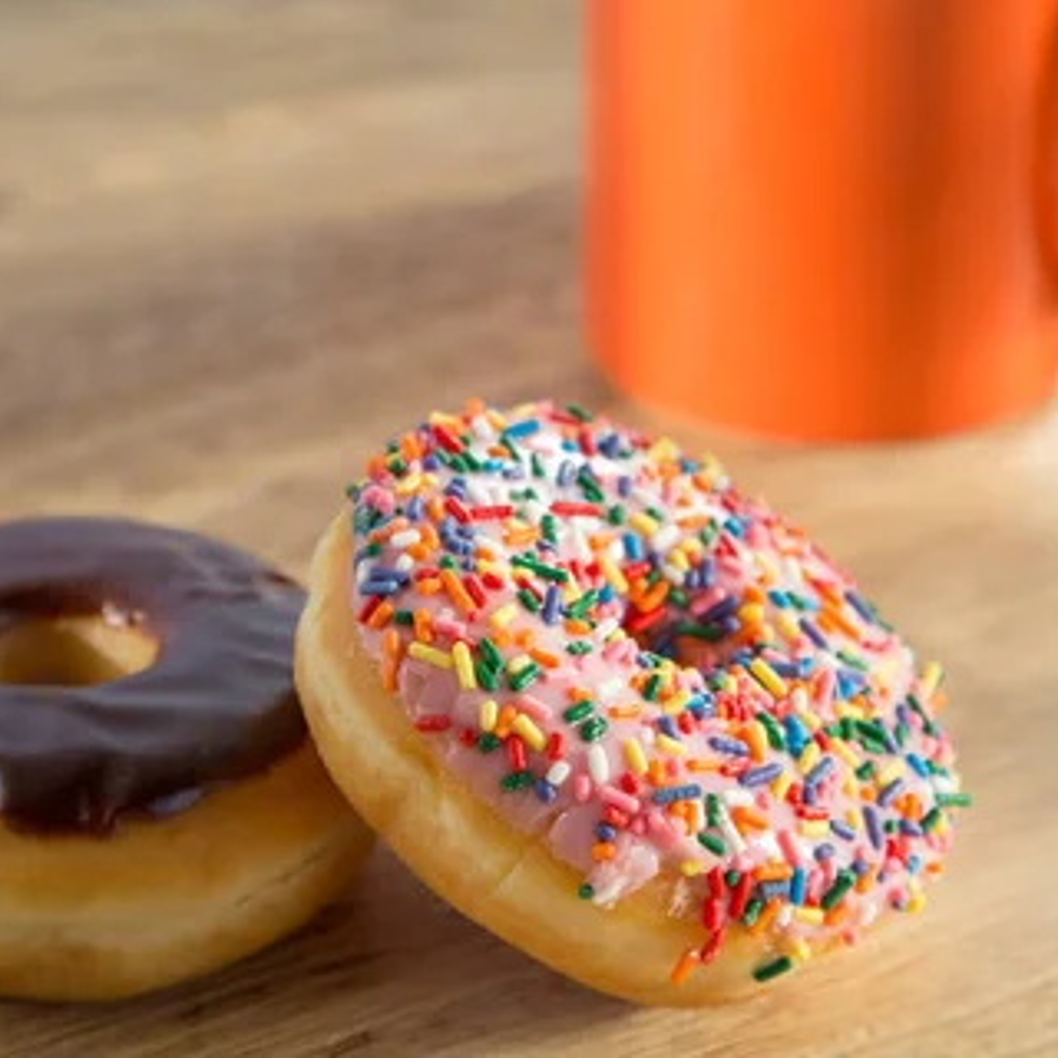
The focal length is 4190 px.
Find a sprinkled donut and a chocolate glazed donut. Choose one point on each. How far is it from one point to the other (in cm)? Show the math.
Sprinkled donut: pixel (623, 709), depth: about 54.7 cm
Chocolate glazed donut: pixel (41, 762), depth: about 55.0 cm
Offset in the image plane: about 7.7 cm
Depth offset = 55.0 - 54.7 = 0.3 cm
Distance = sqrt(offset in the image plane^2 + depth offset^2) = sqrt(7.7^2 + 0.3^2) = 7.7 cm
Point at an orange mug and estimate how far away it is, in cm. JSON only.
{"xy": [867, 97], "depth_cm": 65.8}
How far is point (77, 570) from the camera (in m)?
0.591
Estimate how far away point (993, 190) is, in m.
0.669
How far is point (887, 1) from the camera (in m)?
0.650
